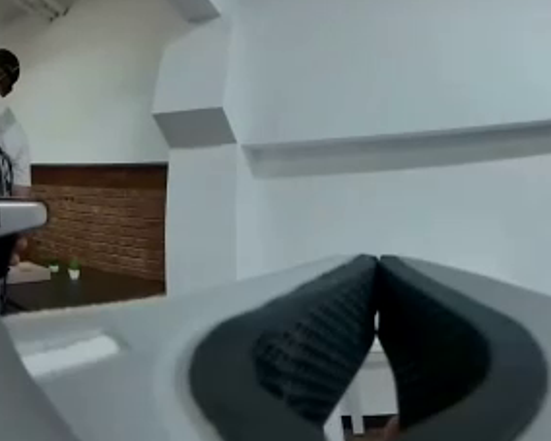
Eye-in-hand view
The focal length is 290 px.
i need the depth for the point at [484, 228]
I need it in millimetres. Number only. 1238
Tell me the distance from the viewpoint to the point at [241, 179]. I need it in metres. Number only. 1.502
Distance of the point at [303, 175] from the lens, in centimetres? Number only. 154.3
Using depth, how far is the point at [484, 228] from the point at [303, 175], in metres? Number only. 0.965
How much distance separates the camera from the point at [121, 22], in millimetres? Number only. 1900
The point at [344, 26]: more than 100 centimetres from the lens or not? Yes
